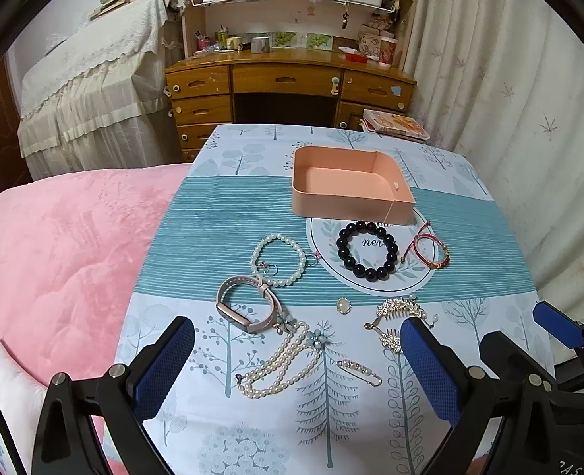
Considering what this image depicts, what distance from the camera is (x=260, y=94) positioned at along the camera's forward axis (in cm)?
118.9

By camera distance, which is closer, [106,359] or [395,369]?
[395,369]

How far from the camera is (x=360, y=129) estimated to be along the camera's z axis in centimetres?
110.3

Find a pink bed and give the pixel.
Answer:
(58, 251)

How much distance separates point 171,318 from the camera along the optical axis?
251 millimetres

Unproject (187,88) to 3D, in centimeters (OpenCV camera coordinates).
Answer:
(-50.6, -72.9, 95.3)

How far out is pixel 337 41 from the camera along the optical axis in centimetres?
113.5

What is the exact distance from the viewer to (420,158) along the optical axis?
0.492 metres

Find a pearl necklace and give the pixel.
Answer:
(284,357)

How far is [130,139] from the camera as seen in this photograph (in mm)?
1048

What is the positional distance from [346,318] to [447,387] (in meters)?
0.207

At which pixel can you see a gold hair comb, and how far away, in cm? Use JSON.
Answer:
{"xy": [390, 308], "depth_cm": 26.6}

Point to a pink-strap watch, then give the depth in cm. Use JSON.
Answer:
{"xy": [246, 308], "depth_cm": 26.6}

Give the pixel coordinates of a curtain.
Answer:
[514,79]

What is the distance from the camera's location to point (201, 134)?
1.175 metres

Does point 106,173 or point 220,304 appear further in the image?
point 106,173

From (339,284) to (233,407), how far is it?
187mm

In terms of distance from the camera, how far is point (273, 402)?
20.1cm

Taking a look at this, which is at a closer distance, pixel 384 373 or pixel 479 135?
pixel 384 373

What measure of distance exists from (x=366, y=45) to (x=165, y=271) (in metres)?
1.508

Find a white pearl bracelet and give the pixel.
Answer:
(278, 259)

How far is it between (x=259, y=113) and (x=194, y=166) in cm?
108.2

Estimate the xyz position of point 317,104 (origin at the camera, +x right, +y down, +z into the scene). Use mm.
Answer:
(145, -770, 1265)
